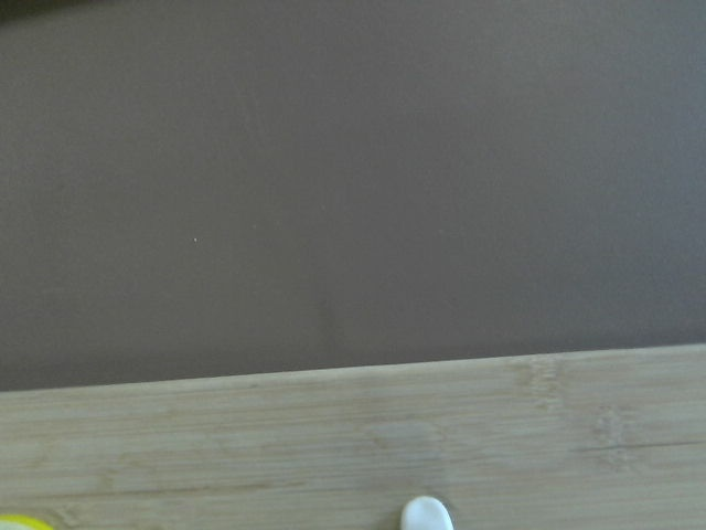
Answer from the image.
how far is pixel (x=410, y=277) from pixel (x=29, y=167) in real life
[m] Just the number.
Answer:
0.177
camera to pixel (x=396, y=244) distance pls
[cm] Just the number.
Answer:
21.5
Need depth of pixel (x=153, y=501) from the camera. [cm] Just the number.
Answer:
18.2
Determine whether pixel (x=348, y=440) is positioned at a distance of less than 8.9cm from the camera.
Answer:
No
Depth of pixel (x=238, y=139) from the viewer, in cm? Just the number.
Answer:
22.7
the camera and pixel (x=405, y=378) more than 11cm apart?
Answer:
Yes
